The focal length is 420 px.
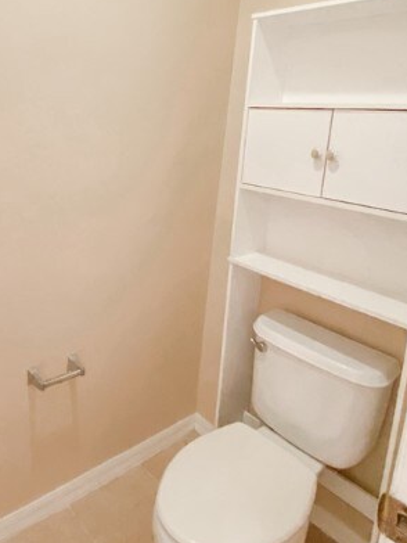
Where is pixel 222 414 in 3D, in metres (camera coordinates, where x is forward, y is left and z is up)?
(1.81, -0.05, -0.54)

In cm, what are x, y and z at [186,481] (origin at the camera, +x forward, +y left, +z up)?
(133, 7, -58)

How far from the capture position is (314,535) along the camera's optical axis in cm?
180

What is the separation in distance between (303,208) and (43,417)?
118 centimetres

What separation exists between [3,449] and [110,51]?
1348 millimetres

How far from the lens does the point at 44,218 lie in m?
1.24

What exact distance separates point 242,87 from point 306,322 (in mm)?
904

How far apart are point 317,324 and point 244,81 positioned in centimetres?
94

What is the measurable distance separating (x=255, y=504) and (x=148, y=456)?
2.55 feet

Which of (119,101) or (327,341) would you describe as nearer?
(119,101)

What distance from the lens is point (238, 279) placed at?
1.66 meters

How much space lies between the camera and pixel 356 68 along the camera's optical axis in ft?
4.46

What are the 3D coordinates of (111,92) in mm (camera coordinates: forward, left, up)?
(1256, 298, 583)

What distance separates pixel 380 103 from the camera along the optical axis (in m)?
1.33

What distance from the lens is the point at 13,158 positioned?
1105 millimetres

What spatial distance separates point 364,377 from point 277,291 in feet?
1.42

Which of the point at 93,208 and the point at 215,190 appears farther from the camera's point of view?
the point at 215,190

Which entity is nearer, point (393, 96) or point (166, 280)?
point (393, 96)

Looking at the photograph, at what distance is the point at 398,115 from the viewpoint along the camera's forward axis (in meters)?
1.17

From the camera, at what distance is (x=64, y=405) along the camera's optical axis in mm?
1540

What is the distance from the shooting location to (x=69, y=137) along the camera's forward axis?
3.96ft
